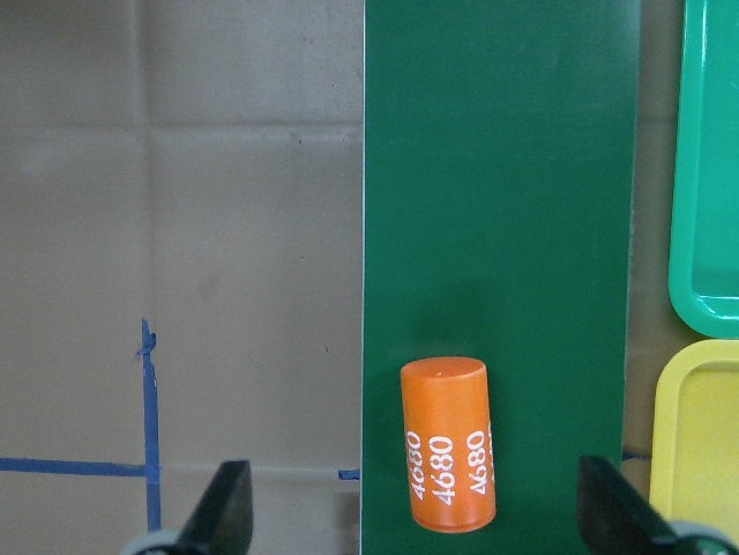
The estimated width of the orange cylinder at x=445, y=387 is 44 millimetres.
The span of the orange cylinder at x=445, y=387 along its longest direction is 88 millimetres.
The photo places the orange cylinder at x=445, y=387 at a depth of 264 millimetres.
